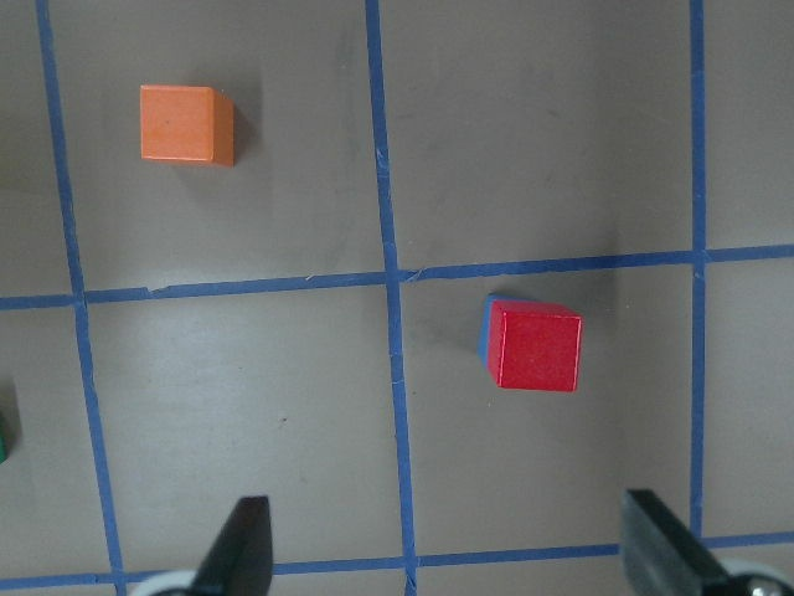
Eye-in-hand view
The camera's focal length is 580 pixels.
Operator: Distance and direction, both horizontal and vertical, from the gripper's aim to the red block at (534, 347)? Use cm.
Robot: 7.0 right, then 0.6 up
Operator: Quick check: fingertips to the red block at (534, 347), along the approach axis, how far? Use cm.
Robot: 19.6
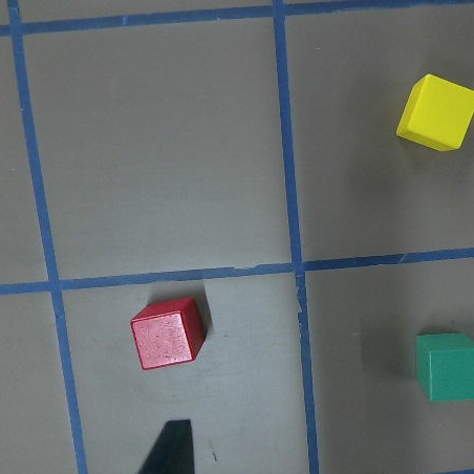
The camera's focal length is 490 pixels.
Operator: Quick check: fingertips to the red block at (169, 336), along the approach axis, how far? Use cm.
Robot: 27.3
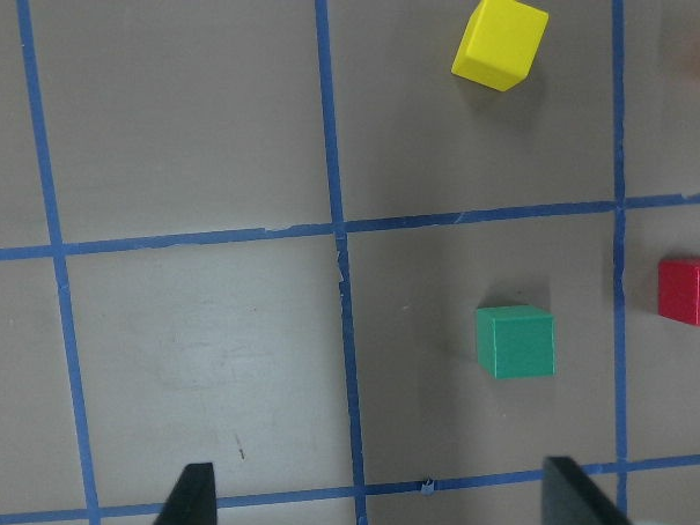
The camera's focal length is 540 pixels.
Operator: Quick check: fingertips to the red block at (680, 272), along the approach axis, how far? Use cm.
Robot: 29.0
